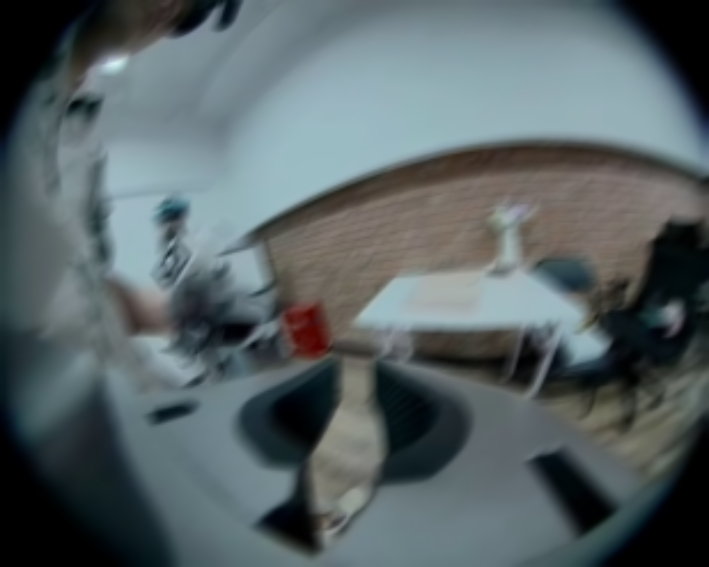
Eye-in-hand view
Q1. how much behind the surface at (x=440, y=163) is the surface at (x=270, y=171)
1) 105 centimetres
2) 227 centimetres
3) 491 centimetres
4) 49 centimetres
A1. 4)

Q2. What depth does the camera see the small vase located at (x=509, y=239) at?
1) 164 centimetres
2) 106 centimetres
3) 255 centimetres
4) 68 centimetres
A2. 4)

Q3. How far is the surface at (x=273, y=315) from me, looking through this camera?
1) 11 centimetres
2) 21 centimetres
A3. 2)

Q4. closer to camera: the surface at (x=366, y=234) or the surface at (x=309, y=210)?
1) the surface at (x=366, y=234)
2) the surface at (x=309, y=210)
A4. 1)

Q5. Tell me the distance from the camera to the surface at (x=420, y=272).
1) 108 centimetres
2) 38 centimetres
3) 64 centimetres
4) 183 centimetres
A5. 1)

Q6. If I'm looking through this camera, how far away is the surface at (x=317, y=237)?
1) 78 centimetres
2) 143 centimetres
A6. 2)

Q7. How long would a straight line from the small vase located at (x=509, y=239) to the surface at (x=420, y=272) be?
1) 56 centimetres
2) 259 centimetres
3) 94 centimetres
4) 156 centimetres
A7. 1)

